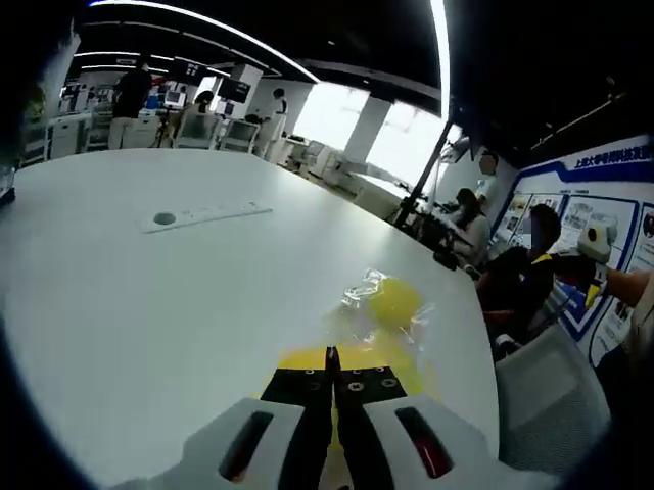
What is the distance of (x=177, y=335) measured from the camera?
0.480 feet

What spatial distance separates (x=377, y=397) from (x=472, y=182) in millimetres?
5099

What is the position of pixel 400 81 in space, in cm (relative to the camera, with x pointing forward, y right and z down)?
(310.7, 131.5, -314.3)

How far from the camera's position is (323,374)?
0.264 ft

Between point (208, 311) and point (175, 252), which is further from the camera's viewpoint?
point (175, 252)

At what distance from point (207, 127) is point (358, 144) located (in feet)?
12.04

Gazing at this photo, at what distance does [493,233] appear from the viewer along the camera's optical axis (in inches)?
140.46

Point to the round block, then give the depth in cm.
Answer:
(392,302), 28.5 cm

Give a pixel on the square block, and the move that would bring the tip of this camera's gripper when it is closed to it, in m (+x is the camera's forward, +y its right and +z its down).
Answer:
[307,357], offset (-0.029, -0.009, 0.005)

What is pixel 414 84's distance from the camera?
9.898 feet

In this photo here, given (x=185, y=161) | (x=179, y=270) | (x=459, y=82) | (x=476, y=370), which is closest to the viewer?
(x=179, y=270)

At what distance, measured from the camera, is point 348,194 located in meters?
4.78

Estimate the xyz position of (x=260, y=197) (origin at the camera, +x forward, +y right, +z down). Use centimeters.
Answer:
(52.0, -18.1, -12.1)

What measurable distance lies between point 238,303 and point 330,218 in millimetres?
407

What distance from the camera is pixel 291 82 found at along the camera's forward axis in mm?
4911

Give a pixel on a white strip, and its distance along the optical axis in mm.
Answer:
[204,214], 340 mm

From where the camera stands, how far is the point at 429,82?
276.4cm

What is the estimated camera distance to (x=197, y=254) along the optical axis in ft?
0.82

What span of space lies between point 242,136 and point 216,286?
313.7cm
